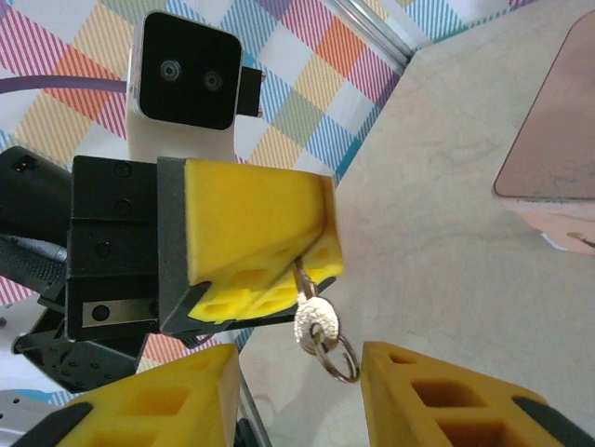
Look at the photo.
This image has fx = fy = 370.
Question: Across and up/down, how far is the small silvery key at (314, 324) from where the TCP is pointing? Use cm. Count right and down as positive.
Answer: +0.4, -1.1

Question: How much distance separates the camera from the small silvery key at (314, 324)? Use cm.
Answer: 8.9

